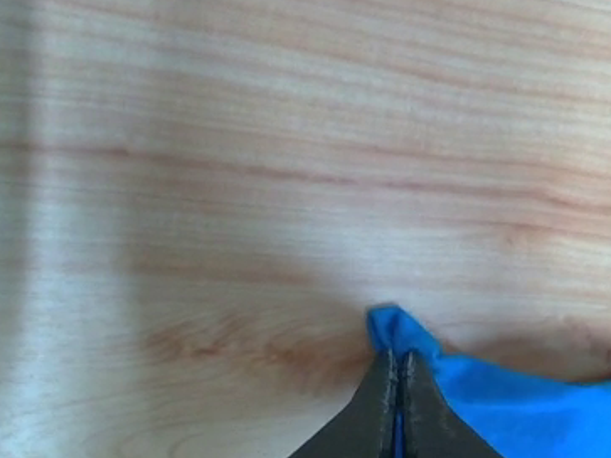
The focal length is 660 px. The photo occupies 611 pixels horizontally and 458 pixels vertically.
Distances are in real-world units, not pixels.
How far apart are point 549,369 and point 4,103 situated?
0.133 meters

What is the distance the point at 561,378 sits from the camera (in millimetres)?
161

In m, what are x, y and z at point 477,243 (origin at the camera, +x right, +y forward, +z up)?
(0.040, 0.150, -0.003)

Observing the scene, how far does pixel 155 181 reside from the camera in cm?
13.4

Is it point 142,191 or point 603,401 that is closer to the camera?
point 142,191

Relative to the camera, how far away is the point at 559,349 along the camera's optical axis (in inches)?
6.29

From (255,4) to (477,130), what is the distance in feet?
0.176

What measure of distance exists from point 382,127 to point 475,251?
0.037m

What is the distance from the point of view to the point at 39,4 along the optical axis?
126 mm

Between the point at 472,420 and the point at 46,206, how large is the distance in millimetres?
104

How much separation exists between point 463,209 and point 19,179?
90 millimetres

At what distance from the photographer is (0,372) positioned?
134mm

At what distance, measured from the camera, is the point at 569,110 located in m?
0.149

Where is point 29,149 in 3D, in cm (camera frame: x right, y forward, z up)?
(-4.9, 12.9, 1.4)

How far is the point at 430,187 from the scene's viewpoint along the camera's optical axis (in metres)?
0.146

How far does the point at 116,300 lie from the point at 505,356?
91mm

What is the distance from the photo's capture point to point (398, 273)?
0.484 feet

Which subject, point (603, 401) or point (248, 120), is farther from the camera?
point (603, 401)

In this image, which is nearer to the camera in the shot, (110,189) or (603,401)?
(110,189)

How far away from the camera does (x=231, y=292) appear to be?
5.54 inches

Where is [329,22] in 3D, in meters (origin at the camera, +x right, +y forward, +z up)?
(0.005, 0.136, 0.041)
